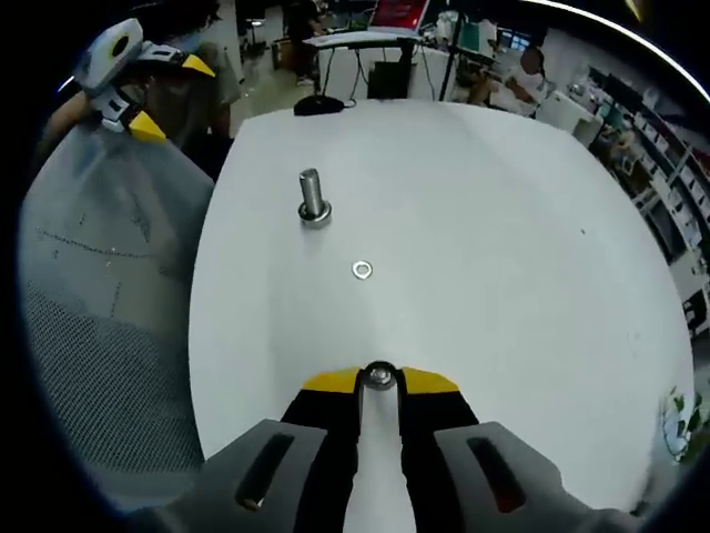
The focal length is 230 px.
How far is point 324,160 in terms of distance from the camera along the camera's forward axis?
1.116 feet

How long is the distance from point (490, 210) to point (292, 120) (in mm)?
442

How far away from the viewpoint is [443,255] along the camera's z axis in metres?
0.256

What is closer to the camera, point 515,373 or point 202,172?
point 515,373

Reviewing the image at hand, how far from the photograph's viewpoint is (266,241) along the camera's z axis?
9.96 inches

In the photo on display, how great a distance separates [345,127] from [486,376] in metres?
0.469

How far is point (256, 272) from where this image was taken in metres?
0.231

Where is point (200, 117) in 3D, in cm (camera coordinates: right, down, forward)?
(-66.5, -57.8, 59.3)

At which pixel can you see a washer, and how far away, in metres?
(382, 376), 0.122 metres

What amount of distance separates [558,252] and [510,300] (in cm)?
15.0

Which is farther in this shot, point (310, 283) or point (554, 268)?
point (554, 268)

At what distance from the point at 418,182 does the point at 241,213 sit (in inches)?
9.94

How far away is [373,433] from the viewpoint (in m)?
0.160

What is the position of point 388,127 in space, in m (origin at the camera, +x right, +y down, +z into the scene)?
(0.038, -0.279, 0.415)

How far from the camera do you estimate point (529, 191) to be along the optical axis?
347 mm

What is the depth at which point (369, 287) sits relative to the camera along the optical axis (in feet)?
0.758

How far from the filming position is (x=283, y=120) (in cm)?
43.0

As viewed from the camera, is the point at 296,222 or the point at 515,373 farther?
the point at 296,222
